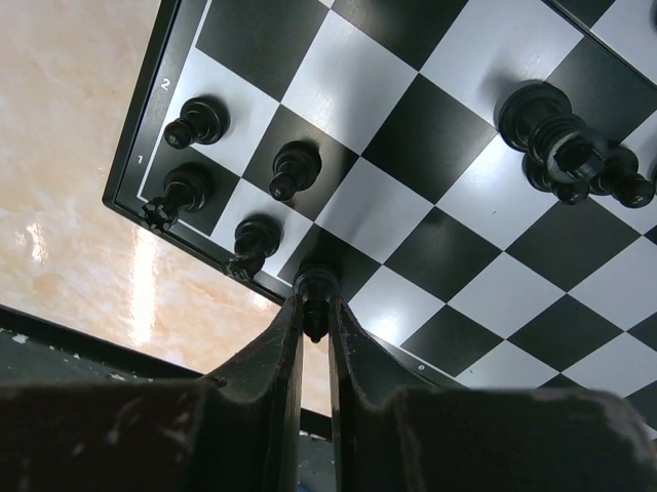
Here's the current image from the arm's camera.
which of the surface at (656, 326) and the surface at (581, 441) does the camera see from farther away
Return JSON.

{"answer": "surface at (656, 326)"}

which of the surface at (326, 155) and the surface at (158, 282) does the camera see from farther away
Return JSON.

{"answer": "surface at (158, 282)"}

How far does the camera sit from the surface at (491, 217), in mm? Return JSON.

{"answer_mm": 140}

